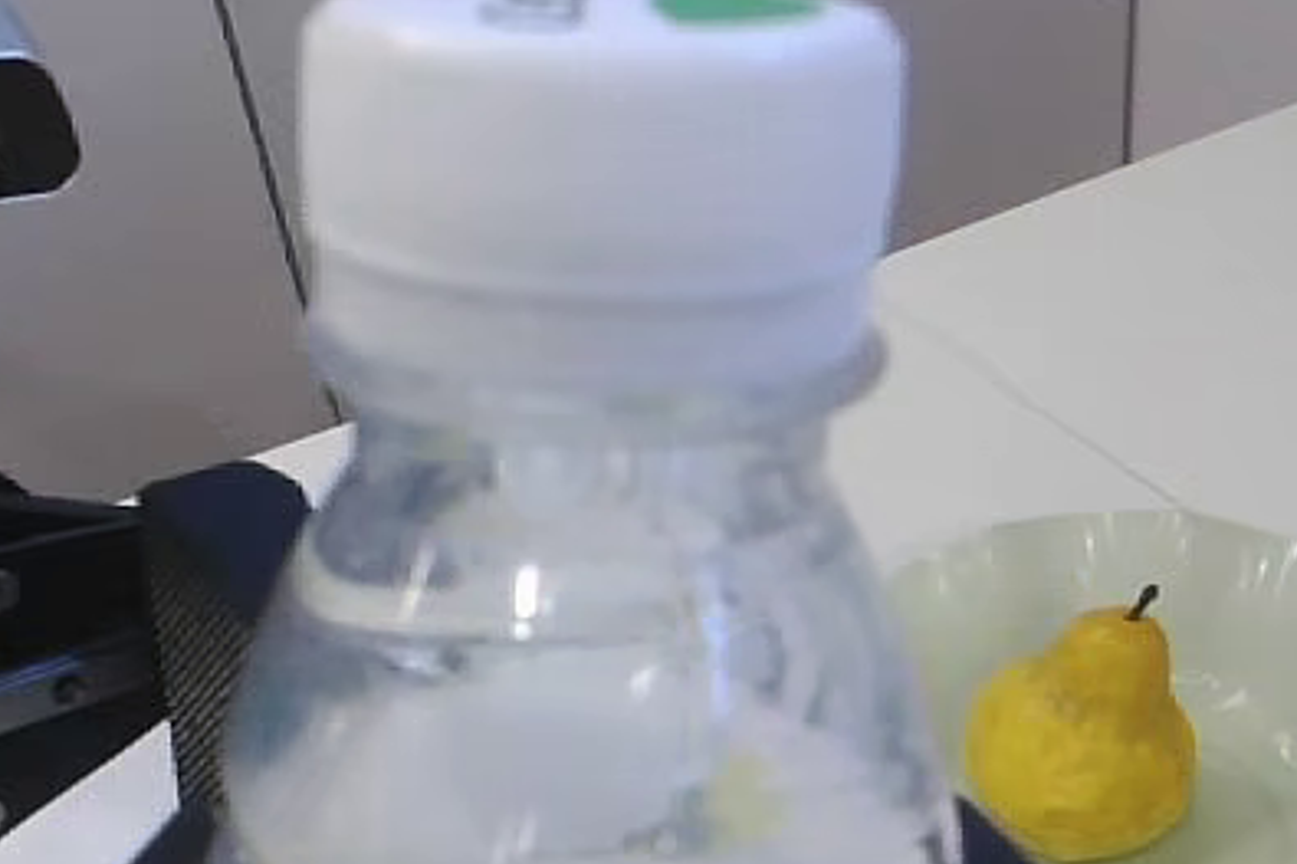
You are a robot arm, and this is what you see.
Operator: how far is it the plate at column 1295, row 767 to the pear at column 1081, row 737
Report lengths in centimetres.
Robot: approx. 10.6 cm
Operator: Is the pear at column 1081, row 737's width under 4 cm?
Robot: no
Operator: what is distance of the pear at column 1081, row 737 to the camera
Report lengths in centimetres.
Robot: approx. 54.7 cm
Operator: Tell me the distance between the camera and the plate at column 1295, row 767. Report lengths in centimetres.
Robot: approx. 59.5 cm
